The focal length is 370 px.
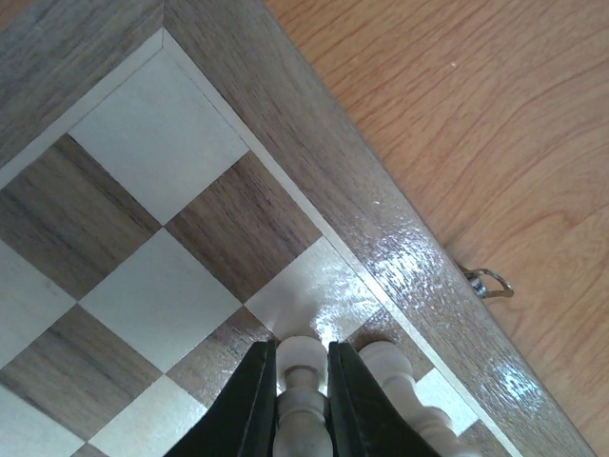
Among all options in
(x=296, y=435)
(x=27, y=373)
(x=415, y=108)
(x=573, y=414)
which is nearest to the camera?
(x=296, y=435)

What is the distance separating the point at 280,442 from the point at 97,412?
0.198 ft

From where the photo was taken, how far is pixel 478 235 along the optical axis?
0.469 ft

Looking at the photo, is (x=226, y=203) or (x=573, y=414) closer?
(x=226, y=203)

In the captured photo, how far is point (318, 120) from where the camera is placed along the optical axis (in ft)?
0.32

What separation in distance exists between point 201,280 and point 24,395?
0.06 meters

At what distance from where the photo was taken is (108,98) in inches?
3.40

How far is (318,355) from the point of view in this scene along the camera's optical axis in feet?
0.33

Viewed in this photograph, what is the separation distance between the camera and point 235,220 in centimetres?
9.9

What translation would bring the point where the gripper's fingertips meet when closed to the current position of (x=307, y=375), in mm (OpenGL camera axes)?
(1, -2, 3)

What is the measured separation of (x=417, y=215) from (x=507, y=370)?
69 millimetres

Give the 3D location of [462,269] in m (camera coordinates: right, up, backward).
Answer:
(0.061, -0.015, -0.141)

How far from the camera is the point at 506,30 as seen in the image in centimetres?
12.6

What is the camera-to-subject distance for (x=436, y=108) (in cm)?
12.8

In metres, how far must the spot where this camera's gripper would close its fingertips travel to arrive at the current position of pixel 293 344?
0.009

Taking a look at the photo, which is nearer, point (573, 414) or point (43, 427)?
point (43, 427)

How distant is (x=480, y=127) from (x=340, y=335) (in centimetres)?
8.9

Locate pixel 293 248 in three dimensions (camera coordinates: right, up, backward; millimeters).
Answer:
(-2, -5, -104)

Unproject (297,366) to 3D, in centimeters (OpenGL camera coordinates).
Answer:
(-0.1, -3.5, -9.5)

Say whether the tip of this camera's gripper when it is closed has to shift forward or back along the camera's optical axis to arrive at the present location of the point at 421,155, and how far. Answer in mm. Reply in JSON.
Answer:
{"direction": "forward", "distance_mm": 35}

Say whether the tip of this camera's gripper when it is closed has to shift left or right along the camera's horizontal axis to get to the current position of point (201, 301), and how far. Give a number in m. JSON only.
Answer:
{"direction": "left", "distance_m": 0.028}

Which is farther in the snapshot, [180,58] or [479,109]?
[479,109]

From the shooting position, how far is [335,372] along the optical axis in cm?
7.5

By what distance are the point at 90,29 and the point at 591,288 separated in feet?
0.67

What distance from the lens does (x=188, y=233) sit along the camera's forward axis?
97mm

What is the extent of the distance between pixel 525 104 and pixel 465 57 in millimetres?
30

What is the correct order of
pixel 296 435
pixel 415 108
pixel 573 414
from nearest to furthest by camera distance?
pixel 296 435
pixel 415 108
pixel 573 414
